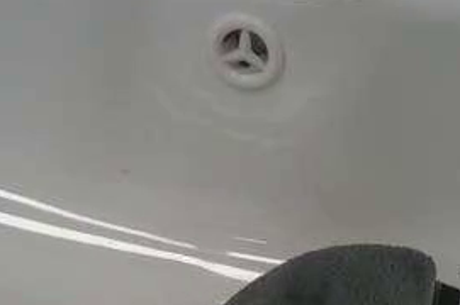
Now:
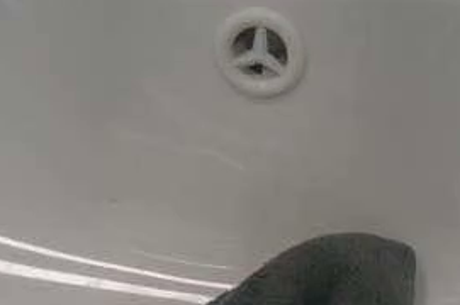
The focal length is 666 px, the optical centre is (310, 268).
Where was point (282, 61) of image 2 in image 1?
[264, 59]
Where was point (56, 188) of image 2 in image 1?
[76, 160]
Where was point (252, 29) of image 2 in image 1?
[237, 31]
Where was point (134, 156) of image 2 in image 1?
[141, 136]
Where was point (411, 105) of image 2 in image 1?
[376, 102]
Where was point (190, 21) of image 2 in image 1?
[187, 21]
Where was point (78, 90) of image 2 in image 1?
[94, 77]
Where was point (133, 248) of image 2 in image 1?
[140, 215]
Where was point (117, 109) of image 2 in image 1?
[127, 94]
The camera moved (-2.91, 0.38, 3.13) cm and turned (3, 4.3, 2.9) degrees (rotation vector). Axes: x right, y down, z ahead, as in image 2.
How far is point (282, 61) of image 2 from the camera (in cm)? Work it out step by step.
Same point in image 1: (264, 59)
Lens distortion: small
Corrected for the turn = (264, 59) rotated by (-3, -4.3, -2.9) degrees = (205, 99)
Shift in x = 205 − 282 = -77 px
Pixels from centre = 205 − 310 = -105 px
Depth = (focal length × move right − pixels from centre × move ahead) / shift = (666 × (-2.91) − (-105) × 3.13) / (-77) = (-1938.06 − (-328.65)) / (-77) = -1609.41 / (-77) = 20.9 cm
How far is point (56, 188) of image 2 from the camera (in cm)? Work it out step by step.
Same point in image 1: (76, 160)
Lens distortion: small
Corrected for the turn = (76, 160) rotated by (-3, -4.3, -2.9) degrees = (16, 206)
Shift in x = 16 − 56 = -40 px
Pixels from centre = 16 − 310 = -294 px
Depth = (focal length × move right − pixels from centre × move ahead) / shift = (666 × (-2.91) − (-294) × 3.13) / (-40) = (-1938.06 − (-920.22)) / (-40) = -1017.84 / (-40) = 25.4 cm
